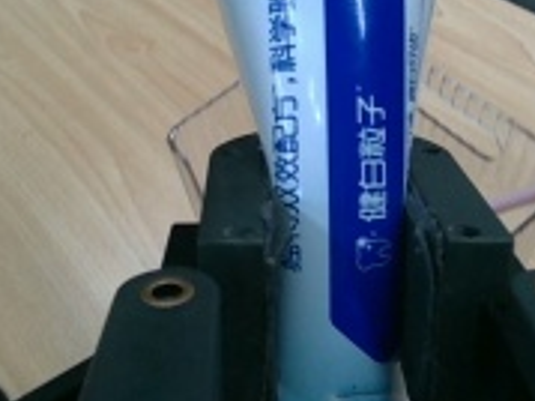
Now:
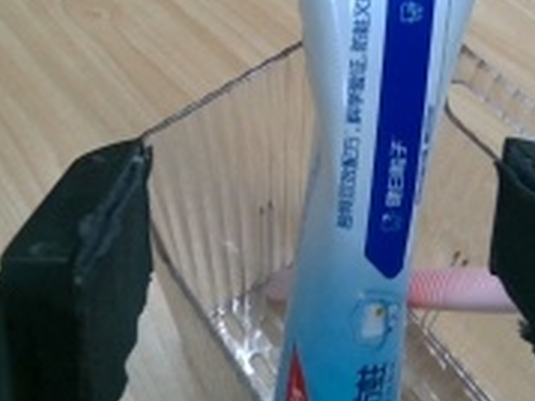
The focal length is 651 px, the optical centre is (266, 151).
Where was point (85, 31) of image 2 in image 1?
[127, 62]
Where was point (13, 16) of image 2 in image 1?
[69, 55]
